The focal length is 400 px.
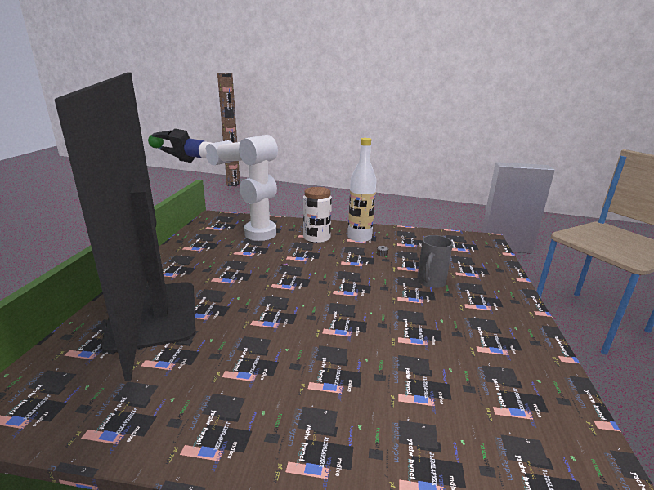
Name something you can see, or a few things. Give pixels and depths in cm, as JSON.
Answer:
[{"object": "bottle", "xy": [362, 196], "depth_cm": 115.9}, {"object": "mug", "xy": [434, 260], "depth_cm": 95.4}, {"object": "jar", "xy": [317, 214], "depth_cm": 115.7}, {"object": "monitor", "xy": [123, 220], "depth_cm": 62.9}]

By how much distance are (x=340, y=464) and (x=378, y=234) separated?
0.805 metres

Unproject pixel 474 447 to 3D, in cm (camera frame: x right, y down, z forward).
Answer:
(21.4, 29.4, 58.3)

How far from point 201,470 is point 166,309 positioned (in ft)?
1.240

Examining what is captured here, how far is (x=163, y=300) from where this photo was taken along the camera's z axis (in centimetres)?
81.9

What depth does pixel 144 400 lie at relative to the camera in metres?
0.645

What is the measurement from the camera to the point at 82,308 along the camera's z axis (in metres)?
0.871

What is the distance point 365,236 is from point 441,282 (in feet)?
1.015

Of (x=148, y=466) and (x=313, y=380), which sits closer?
(x=148, y=466)

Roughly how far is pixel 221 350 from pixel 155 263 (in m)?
0.213

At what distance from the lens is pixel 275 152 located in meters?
1.132

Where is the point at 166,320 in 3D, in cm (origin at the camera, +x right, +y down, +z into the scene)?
(-32.9, 15.5, 82.2)

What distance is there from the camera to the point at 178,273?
1019mm

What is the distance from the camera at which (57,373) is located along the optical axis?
0.694 meters

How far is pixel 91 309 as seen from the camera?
866mm

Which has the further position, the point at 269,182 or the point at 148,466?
the point at 269,182

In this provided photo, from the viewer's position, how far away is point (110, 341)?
75.8 cm

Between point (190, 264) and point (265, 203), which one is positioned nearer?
point (190, 264)
